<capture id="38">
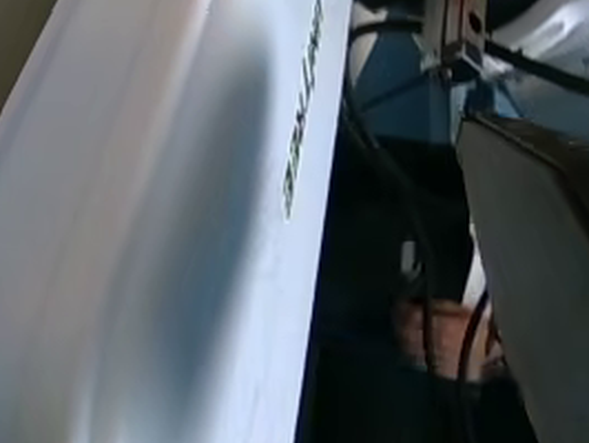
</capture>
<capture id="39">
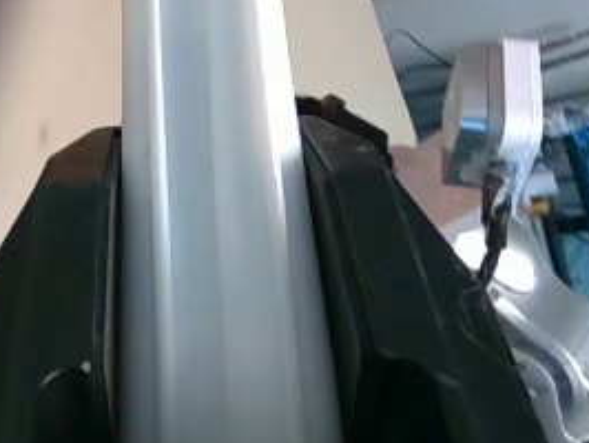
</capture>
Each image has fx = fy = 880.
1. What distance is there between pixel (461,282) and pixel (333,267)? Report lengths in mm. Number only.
13
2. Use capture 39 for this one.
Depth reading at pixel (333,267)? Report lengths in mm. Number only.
95
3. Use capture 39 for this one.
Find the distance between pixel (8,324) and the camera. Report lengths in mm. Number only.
81
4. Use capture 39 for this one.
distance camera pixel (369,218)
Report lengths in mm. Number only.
98
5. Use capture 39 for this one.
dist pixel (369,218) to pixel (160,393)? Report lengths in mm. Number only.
29
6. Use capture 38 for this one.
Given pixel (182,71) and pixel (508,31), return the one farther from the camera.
pixel (508,31)
